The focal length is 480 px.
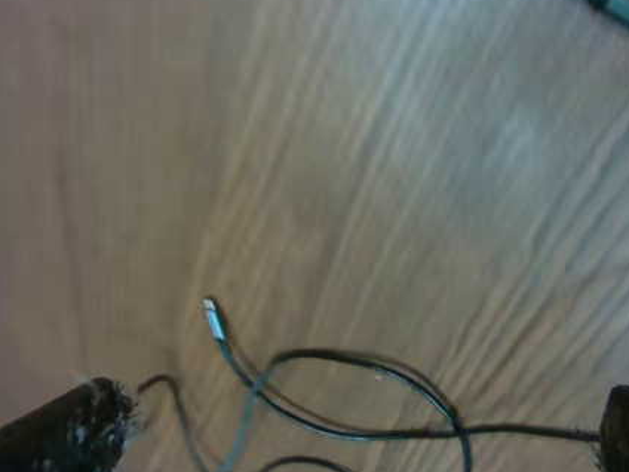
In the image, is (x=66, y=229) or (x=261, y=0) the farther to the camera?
(x=66, y=229)

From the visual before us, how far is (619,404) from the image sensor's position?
0.277ft

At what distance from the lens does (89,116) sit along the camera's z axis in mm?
314

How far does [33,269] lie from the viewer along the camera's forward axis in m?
0.42

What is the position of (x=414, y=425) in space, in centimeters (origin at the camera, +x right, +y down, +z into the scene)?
(6.7, 12.7, 31.7)

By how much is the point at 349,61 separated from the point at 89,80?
0.550ft

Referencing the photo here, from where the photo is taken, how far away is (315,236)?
27.9 cm

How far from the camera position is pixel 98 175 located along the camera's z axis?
33.6 centimetres

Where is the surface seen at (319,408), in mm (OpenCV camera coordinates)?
(5, 125, 351)

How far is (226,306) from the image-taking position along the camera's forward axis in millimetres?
343

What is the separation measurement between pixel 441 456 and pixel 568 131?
23.4 centimetres

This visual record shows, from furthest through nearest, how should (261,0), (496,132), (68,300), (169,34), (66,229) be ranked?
1. (68,300)
2. (66,229)
3. (169,34)
4. (261,0)
5. (496,132)

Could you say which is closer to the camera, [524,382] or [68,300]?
[524,382]

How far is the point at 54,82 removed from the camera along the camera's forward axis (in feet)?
1.03

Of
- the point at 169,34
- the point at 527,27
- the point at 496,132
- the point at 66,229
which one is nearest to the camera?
the point at 527,27

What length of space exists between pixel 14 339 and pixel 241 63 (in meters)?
0.40

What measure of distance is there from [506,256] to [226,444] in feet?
1.02

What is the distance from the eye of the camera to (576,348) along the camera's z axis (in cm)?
23.8

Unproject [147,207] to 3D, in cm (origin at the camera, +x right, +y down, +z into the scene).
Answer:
(-10.8, -1.9, 33.0)

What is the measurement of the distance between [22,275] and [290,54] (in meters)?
0.33

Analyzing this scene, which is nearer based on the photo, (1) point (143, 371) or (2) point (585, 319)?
(2) point (585, 319)

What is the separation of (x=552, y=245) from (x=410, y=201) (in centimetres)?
7.2

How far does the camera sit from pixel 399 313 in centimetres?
27.9
